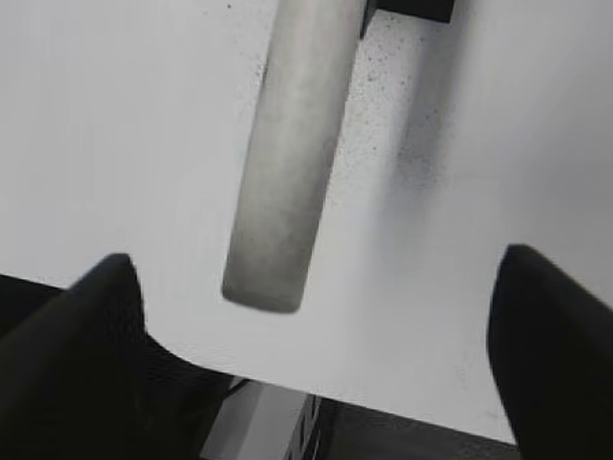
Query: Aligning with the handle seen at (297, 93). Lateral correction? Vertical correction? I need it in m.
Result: Left by 0.004 meters, up by 0.029 meters.
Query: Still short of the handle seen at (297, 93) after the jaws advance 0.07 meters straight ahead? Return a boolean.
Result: False
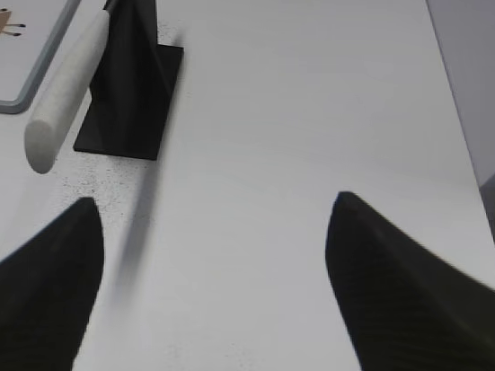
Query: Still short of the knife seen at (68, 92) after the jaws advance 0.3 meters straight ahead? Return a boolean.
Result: False
